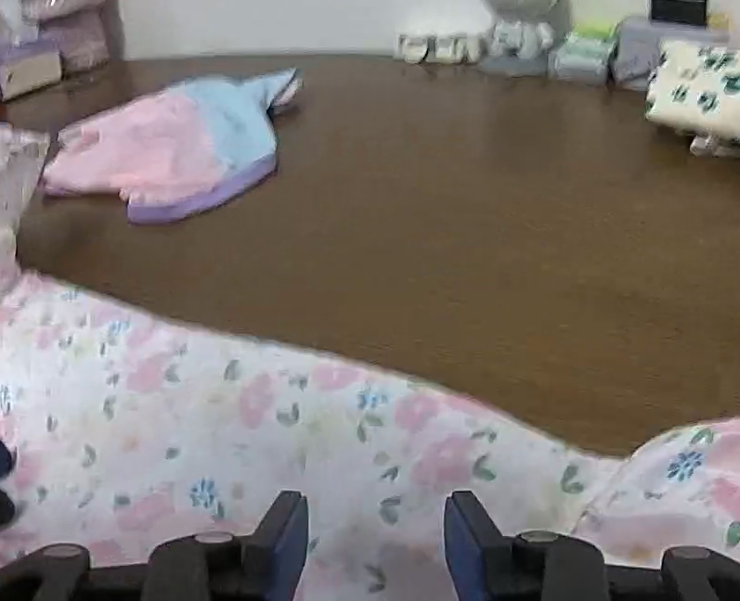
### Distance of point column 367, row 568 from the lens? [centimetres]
Somewhere near 17.4 centimetres.

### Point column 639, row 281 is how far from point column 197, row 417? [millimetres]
Approximately 210 millimetres.

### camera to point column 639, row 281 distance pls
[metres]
It's 0.311 metres away.

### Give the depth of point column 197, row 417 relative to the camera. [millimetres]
Approximately 228 millimetres.

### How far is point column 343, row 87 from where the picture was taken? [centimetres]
65.1 centimetres.

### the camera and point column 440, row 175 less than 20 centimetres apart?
No

